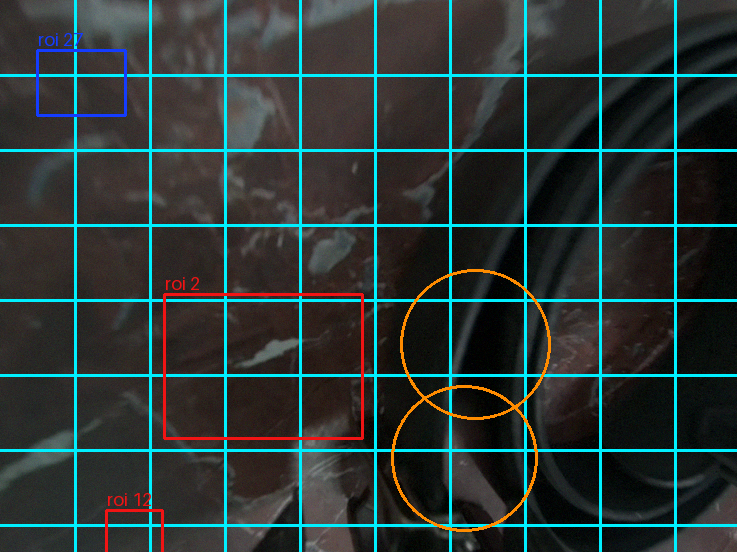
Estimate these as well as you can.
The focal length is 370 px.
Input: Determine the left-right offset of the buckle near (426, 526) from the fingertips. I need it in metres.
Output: Right: 0.004 m.
